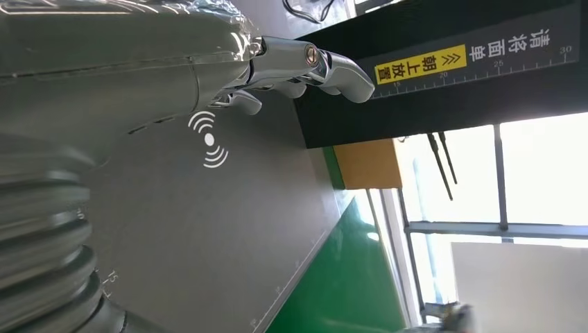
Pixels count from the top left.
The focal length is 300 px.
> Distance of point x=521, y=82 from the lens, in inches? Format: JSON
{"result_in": 11.5}
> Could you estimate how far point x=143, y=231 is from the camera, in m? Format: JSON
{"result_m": 0.225}
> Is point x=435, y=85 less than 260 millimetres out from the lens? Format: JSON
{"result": false}
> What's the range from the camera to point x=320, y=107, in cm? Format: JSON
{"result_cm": 41.5}
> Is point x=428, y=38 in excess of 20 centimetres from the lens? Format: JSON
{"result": true}
